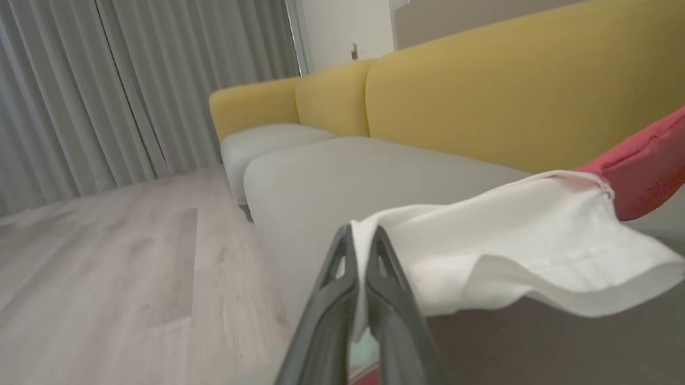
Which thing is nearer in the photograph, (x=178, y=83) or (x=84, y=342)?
(x=84, y=342)

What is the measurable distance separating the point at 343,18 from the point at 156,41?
1733 mm

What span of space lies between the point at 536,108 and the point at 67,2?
11.255ft

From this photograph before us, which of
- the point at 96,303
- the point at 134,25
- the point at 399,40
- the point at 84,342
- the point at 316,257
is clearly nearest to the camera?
the point at 316,257

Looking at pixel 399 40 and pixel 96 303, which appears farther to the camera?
pixel 399 40

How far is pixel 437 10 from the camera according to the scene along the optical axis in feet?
4.526

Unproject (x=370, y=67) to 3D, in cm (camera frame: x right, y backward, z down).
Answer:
(12.2, -147.0, -53.6)

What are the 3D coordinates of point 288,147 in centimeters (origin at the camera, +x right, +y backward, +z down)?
(-24.1, -152.2, -20.0)

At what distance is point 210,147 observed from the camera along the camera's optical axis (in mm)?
3227

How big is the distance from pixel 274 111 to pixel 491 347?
97.75 inches

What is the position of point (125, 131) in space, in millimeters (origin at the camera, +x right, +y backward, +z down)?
(-1855, -2956, -521)

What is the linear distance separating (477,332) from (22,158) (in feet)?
12.002

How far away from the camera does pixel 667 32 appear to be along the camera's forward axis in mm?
530

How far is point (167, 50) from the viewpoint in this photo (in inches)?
116.23

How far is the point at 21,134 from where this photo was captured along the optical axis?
269.8 centimetres

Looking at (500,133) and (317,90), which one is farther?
(317,90)

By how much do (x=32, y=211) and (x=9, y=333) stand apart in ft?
7.219

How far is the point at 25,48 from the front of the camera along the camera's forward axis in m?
2.603

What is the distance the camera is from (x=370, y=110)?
1493 millimetres

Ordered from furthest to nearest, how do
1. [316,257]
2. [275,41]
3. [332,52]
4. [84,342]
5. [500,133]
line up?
[275,41], [332,52], [84,342], [500,133], [316,257]

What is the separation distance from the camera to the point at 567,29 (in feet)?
2.088

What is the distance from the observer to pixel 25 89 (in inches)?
103.82

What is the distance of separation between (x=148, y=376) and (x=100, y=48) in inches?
115.91
